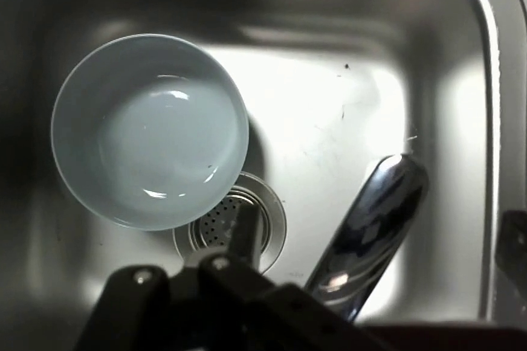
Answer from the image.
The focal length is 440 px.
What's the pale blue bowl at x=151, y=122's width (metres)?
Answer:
0.18 metres, roughly.
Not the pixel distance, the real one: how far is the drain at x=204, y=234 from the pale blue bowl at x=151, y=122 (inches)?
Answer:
roughly 5 inches
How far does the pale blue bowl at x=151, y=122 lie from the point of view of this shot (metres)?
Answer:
That's 0.47 metres.
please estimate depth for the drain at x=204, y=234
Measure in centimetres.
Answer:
I'd say 47 centimetres.
